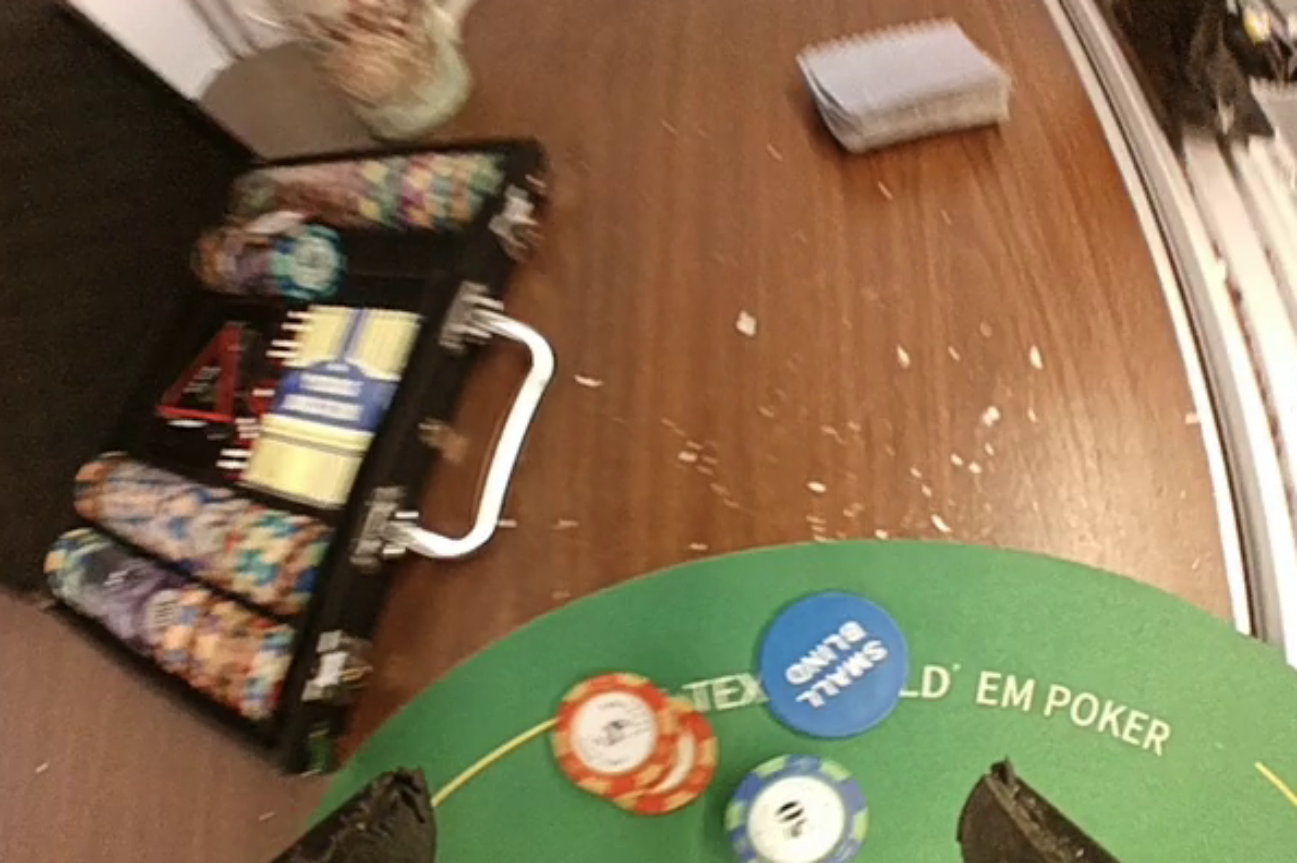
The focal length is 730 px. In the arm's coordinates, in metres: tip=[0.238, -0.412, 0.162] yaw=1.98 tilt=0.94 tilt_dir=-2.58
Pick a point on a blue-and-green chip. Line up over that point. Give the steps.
Blue-and-green chip: pixel (794, 816)
Spot straight below the gripper: (778, 809)
Gap right in the image ≈ 0.005 m
Gap up in the image ≈ -0.002 m
Image right, in the arm's axes = (cos(yaw), sin(yaw)) = (cos(1.98), sin(1.98)) = (-0.398, 0.917)
Image up, in the arm's axes = (-sin(yaw), cos(yaw)) = (-0.917, -0.398)
Move = gap right × image right + gap up × image up = 0.005 × (-0.398, 0.917) + (-0.002) × (-0.917, -0.398) = (0.000, 0.005) m
New position = tip + move = (0.238, -0.412) + (0.000, 0.005) = (0.238, -0.407) m
Length of the move = √(0.000² + 0.005²) = 0.005 m
Already lined up (within 0.02 m)? 0.005 < 0.02, so yes
